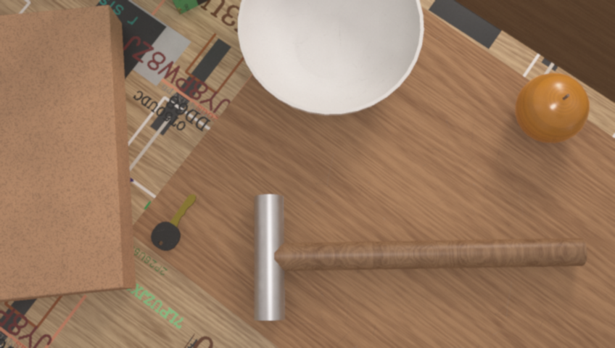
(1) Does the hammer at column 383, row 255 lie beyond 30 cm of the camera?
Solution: yep
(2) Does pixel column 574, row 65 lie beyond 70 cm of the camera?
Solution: yep
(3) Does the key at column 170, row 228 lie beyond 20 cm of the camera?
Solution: yep
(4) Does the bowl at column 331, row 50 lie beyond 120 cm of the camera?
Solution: nope
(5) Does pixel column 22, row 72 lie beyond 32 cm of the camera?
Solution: yep
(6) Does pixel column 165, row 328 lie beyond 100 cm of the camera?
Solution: nope
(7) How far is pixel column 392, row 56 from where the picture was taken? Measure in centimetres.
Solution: about 62.4 cm
